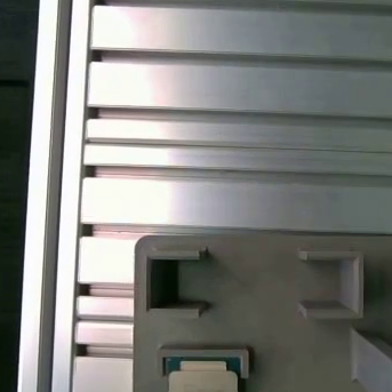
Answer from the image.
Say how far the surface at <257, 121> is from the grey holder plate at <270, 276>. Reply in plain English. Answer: About 4.1 inches.
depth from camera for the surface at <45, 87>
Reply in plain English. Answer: Around 12.8 inches.
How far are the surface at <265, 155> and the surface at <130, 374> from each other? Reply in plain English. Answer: Around 6.7 inches.
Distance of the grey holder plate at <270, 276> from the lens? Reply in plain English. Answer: Roughly 11.4 inches from the viewpoint.
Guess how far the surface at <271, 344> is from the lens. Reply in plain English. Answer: Looks like 11.2 inches.
